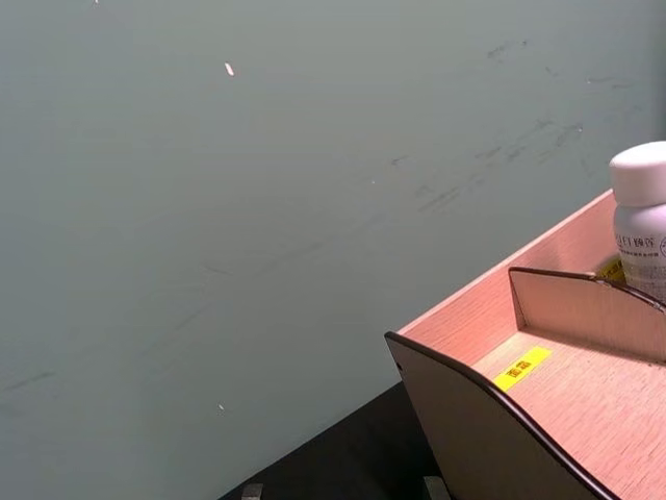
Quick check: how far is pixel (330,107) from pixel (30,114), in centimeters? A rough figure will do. Somewhere around 24 cm.
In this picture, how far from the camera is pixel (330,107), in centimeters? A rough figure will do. 38 cm.
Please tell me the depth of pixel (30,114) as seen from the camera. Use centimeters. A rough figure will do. I'd say 31 cm.
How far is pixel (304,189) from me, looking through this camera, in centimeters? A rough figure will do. Somewhere near 39 cm.
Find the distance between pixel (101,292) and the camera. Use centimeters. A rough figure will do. I'd estimate 35 cm.
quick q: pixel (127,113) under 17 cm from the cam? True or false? False
